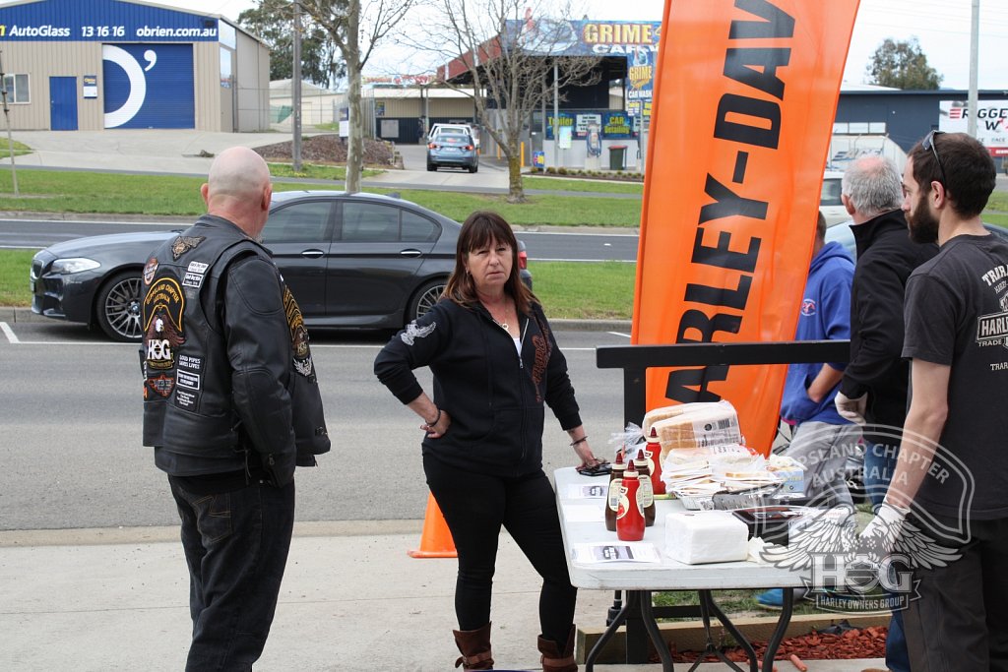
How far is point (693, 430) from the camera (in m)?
4.027
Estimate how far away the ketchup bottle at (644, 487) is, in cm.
346.9
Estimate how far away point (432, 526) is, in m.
5.656
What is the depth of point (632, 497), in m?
3.348
